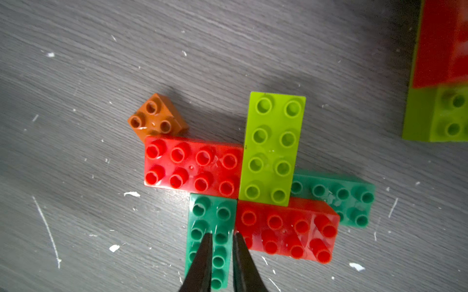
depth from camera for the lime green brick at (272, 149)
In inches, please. 3.7 in
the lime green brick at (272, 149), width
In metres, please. 0.030 m
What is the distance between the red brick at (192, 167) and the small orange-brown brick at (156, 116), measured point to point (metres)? 0.048 m
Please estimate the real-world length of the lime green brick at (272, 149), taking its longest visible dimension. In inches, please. 2.4 in
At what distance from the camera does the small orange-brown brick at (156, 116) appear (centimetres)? 12.3 cm
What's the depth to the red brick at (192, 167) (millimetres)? 108 mm
